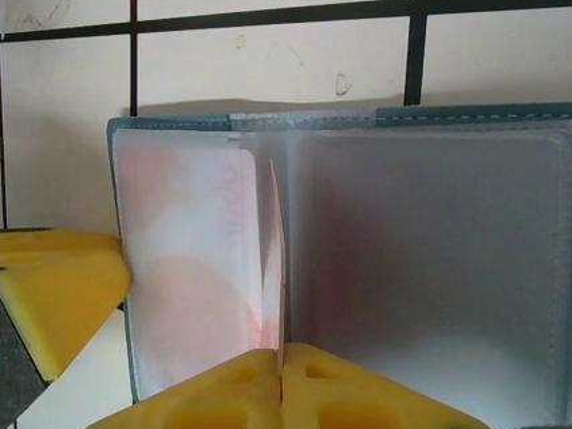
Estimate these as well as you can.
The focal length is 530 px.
From this vantage point, how far off is pixel (x=75, y=216)?
a) 3.5in b) 8.2in c) 5.3in
b)
From this vantage point, how far off is the credit card at pixel (x=275, y=246)?
a) 7.3in b) 5.2in
b)
From this vantage point, how far off is pixel (x=541, y=85)?
a) 1.3in b) 2.3in c) 4.0in
c)
